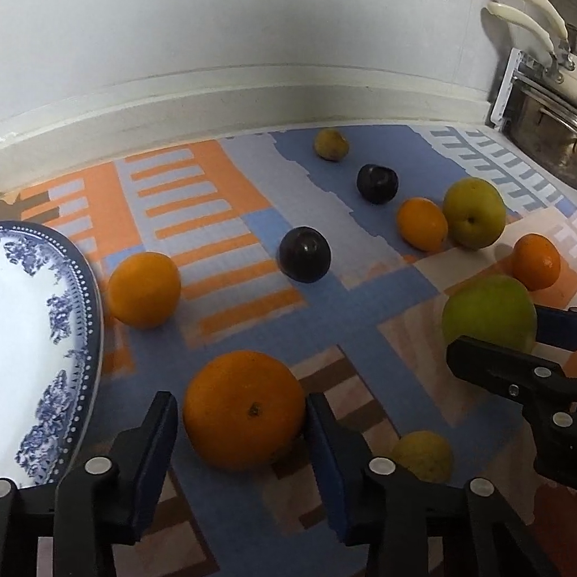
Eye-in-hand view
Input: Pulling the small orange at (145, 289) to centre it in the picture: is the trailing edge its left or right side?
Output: left
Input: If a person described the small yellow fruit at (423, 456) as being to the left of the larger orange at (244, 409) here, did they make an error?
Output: yes
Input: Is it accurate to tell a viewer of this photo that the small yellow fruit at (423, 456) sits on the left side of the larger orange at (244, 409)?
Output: no
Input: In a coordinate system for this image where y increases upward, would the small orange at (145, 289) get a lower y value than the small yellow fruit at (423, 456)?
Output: no
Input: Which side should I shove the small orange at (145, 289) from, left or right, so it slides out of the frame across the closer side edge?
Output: right
